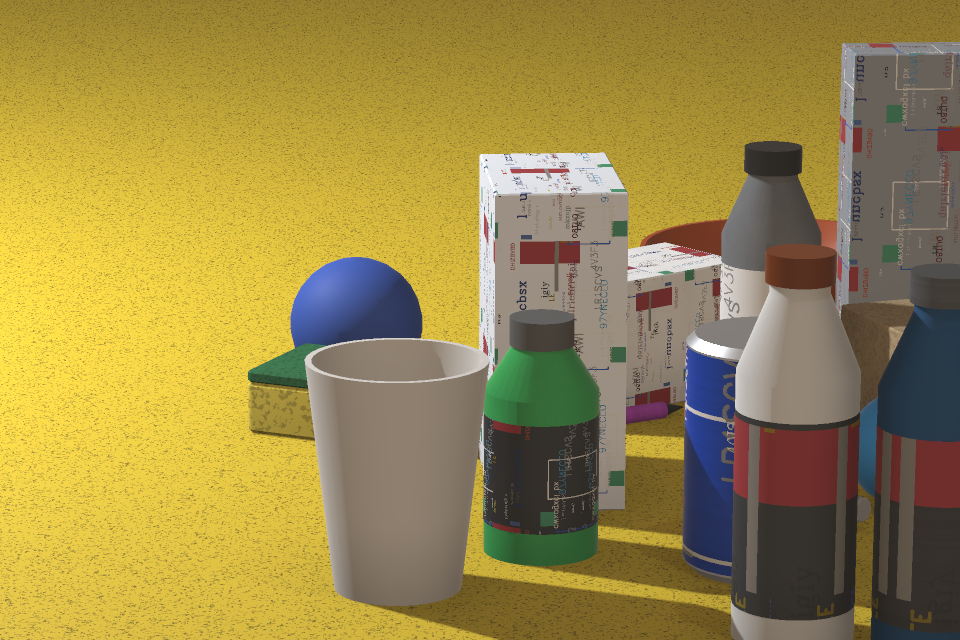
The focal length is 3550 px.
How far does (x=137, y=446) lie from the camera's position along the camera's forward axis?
1.829m

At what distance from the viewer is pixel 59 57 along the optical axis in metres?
3.031

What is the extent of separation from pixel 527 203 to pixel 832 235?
0.513m

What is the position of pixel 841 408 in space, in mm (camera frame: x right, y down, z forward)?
(152, 37, 1492)

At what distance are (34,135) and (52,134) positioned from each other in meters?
0.014

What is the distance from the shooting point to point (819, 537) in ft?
4.923

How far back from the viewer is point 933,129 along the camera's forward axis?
76.77 inches

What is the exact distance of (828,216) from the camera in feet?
7.858

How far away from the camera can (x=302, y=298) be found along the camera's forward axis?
6.305 feet

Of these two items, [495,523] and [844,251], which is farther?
[844,251]

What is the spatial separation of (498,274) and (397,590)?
188 mm

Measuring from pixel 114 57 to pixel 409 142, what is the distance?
1.535 ft

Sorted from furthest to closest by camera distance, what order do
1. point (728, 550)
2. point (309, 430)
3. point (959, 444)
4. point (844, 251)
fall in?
point (844, 251), point (309, 430), point (728, 550), point (959, 444)

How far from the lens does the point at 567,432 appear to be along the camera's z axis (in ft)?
5.313

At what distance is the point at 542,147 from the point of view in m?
2.636

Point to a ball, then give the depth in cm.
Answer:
(355, 304), 190.5 cm

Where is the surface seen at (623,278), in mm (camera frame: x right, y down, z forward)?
(68, -20, 1692)

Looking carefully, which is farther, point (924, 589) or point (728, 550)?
point (728, 550)

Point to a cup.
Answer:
(397,463)
